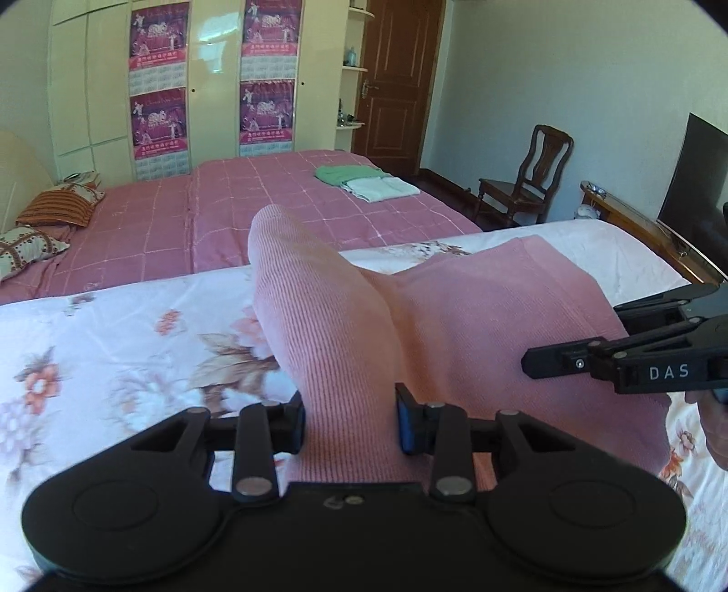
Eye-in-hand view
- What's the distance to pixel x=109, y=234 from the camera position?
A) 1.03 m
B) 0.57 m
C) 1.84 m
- A
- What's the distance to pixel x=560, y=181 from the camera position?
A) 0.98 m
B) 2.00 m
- B
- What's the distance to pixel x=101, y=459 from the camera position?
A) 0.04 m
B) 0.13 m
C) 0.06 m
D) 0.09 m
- C
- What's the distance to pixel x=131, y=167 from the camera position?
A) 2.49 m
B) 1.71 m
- B
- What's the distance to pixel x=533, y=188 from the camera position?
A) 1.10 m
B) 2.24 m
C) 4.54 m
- B
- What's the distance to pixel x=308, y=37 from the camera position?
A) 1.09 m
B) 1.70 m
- B
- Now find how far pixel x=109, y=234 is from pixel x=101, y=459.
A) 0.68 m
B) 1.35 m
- B
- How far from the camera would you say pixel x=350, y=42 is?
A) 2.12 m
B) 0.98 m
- A
